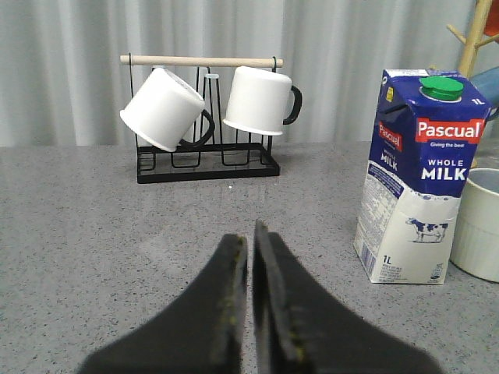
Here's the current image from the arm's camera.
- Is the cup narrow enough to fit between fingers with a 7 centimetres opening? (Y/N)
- N
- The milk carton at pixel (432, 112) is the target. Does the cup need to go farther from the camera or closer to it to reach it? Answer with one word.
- closer
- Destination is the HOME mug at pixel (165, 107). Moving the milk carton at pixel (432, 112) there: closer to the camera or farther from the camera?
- farther
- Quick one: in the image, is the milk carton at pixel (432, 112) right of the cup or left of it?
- right
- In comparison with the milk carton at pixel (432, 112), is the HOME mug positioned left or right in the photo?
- left
